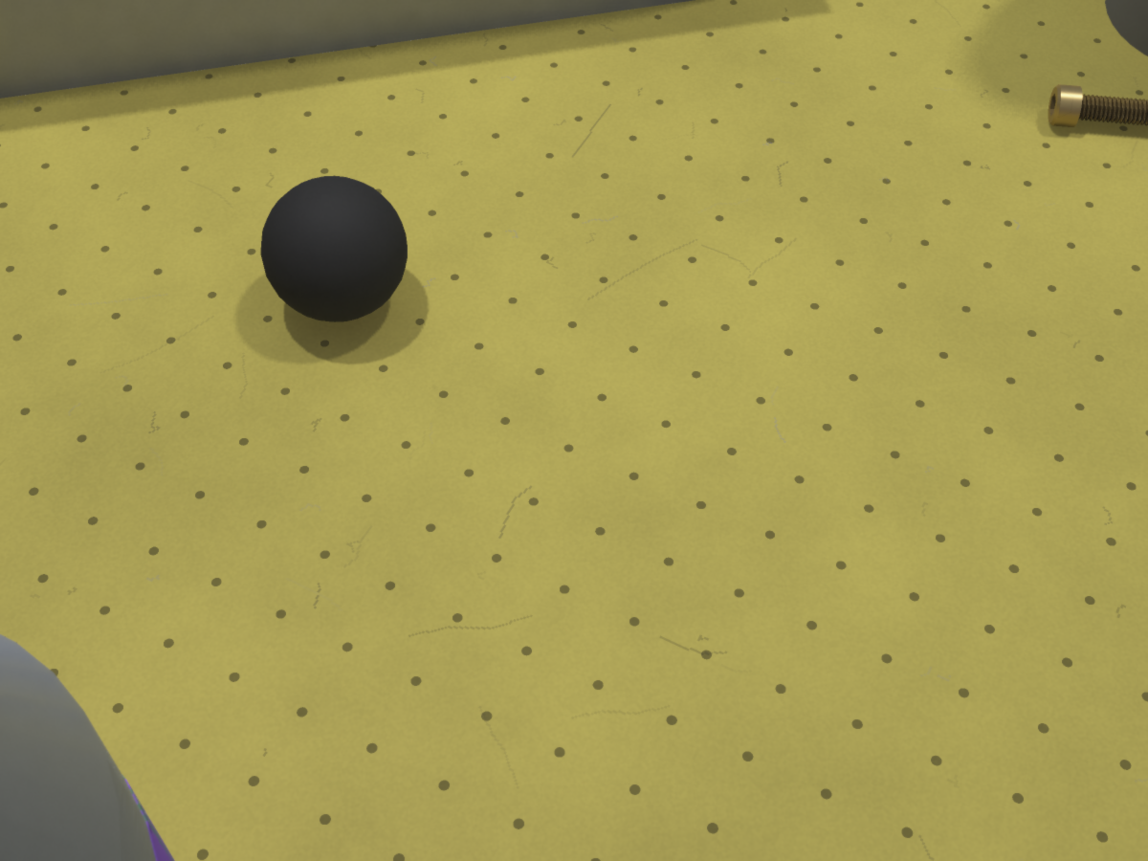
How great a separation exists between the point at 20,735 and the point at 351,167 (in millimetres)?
225

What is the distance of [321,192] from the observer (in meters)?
0.282

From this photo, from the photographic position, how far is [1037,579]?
0.264 metres

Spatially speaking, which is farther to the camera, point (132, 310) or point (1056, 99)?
point (1056, 99)

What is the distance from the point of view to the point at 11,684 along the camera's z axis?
12.4 centimetres

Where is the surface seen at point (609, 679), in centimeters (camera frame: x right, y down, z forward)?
(0.6, 4.3, 25.2)

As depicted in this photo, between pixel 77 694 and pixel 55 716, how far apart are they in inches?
5.21

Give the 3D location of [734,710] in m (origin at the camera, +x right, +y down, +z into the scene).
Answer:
(0.027, 0.048, 0.249)

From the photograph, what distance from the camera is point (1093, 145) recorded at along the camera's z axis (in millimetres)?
333

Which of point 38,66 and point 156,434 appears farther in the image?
point 38,66

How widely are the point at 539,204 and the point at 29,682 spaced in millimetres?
211

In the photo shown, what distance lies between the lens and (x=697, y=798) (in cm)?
23.9

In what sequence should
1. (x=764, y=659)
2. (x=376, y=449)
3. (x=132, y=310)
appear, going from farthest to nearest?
(x=132, y=310)
(x=376, y=449)
(x=764, y=659)

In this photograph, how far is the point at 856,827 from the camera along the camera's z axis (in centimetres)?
23.6

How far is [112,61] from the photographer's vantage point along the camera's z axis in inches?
13.39

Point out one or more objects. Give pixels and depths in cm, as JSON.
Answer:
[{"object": "bolt", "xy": [1093, 108], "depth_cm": 33.1}]

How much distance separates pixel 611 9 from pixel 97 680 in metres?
0.205

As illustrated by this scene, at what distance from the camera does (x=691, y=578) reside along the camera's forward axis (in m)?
0.264
